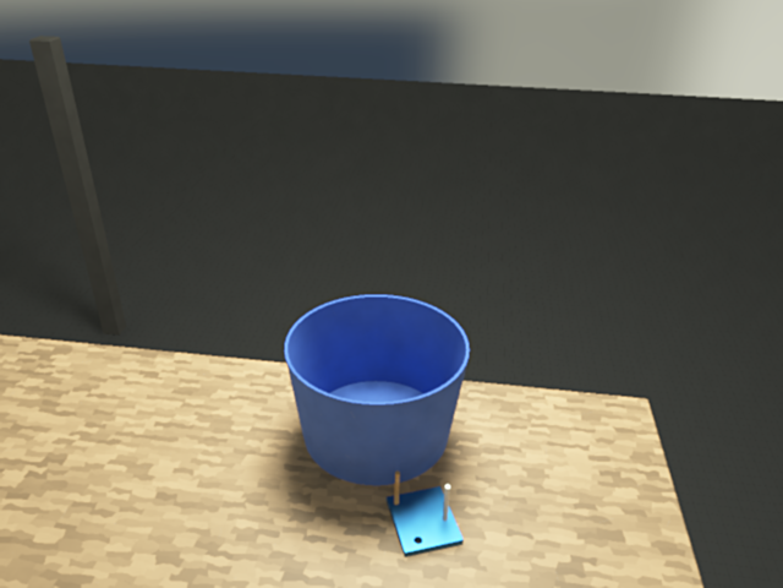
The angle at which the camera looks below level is 32 deg.
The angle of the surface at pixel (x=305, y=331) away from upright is 5 deg.
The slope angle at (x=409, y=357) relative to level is 83 deg.
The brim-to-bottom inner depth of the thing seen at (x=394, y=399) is 130 mm.
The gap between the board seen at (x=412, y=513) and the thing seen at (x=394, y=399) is 22 mm.
